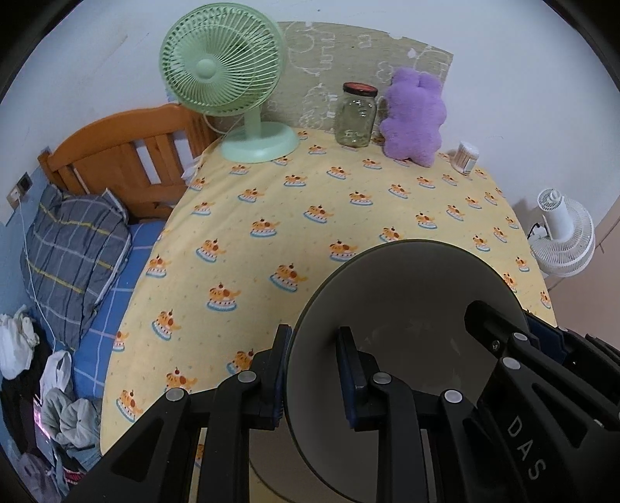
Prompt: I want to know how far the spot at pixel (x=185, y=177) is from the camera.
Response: ~52.2 cm

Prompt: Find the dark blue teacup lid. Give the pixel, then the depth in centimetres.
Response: No dark blue teacup lid in view, so I can't say.

